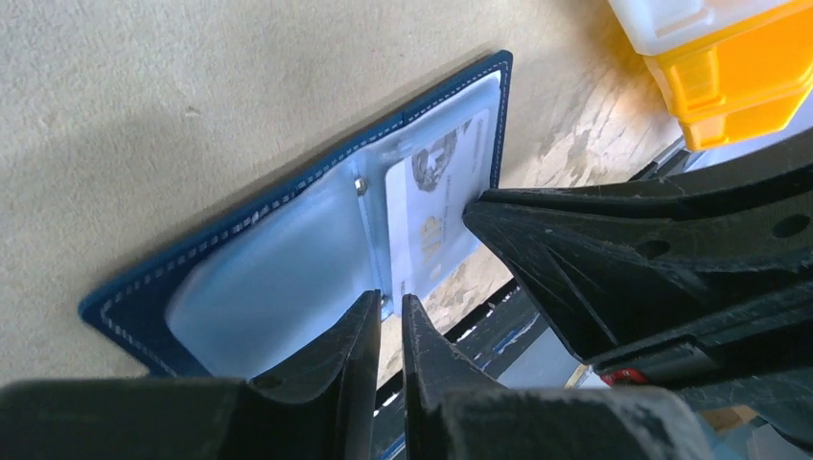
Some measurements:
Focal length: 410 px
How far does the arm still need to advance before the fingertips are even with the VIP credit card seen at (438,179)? 1.8 inches in the pointing direction.
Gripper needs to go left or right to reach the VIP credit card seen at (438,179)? Confirmed: right.
